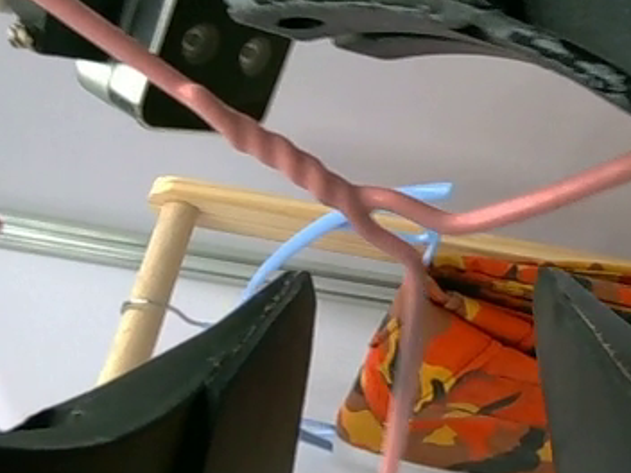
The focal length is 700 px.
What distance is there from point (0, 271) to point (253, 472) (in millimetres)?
804

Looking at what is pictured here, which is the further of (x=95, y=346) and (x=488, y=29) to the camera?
(x=95, y=346)

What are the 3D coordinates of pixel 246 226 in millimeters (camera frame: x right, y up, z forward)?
(-55, 9, 595)

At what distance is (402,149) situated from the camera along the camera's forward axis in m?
0.67

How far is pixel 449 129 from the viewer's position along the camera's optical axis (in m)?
0.64

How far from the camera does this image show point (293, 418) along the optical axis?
0.442ft

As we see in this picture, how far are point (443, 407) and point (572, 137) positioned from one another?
283 mm

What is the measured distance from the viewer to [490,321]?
42.7 centimetres

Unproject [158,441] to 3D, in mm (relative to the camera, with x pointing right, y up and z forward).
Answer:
(-15, -20, 73)

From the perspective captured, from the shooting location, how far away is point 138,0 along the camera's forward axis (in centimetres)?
13.9

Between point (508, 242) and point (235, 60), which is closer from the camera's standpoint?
point (235, 60)

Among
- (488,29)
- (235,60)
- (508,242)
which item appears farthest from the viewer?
(508,242)

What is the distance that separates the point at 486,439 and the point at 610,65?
0.53m

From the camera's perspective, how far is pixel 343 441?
72.3 centimetres

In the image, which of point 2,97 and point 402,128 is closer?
point 402,128

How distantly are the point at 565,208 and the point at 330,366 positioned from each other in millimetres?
303

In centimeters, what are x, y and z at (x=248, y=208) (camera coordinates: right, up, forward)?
(-5.2, 2.3, 57.7)

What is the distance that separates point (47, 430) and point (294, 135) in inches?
24.46

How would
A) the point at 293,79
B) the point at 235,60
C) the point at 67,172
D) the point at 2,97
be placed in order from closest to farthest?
1. the point at 235,60
2. the point at 293,79
3. the point at 2,97
4. the point at 67,172

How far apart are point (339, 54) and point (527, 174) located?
0.22 meters

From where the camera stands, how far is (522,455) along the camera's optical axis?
1.910ft

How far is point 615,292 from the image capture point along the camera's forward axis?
1.396 ft

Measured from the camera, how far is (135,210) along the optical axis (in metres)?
0.82
